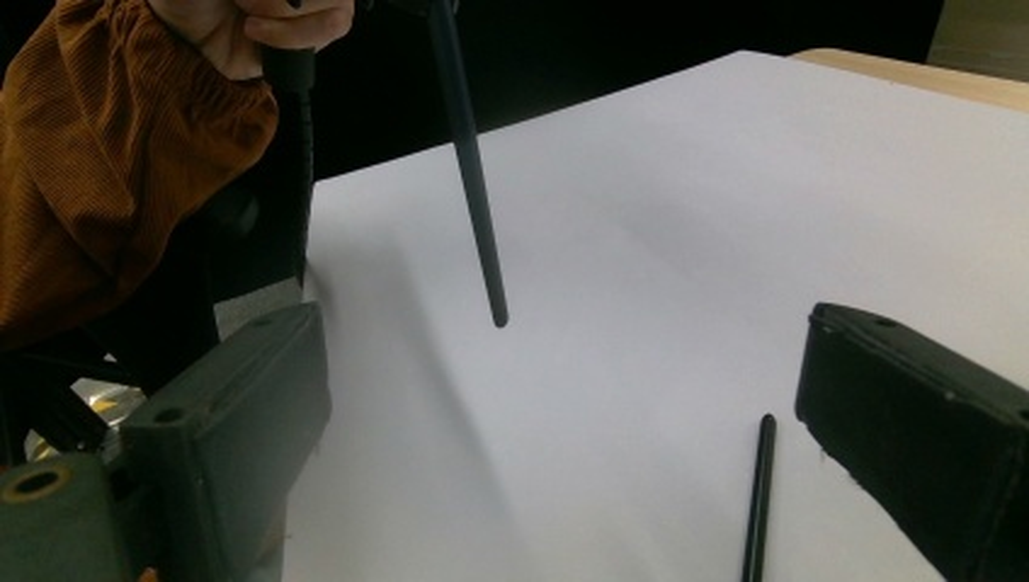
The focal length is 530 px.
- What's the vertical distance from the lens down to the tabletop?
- 0.183 metres
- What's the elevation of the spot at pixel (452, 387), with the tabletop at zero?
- 0.000 metres
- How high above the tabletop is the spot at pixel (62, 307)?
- 0.062 metres
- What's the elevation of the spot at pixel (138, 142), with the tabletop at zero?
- 0.131 metres
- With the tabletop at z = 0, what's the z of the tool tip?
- 0.111 metres
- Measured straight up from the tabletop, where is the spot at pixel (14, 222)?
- 0.110 metres
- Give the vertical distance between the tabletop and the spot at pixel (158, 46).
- 0.168 metres
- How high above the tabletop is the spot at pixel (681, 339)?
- 0.000 metres
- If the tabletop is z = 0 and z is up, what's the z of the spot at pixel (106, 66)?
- 0.165 metres
